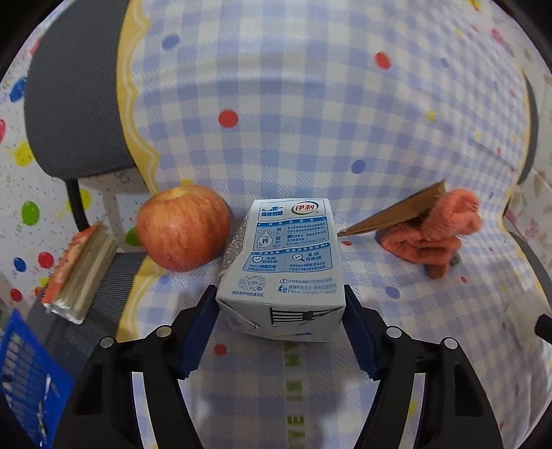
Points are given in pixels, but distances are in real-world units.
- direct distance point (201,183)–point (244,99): 8 cm.
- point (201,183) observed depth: 18 cm.
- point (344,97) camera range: 13 cm.
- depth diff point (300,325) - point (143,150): -4 cm.
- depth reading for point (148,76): 11 cm.
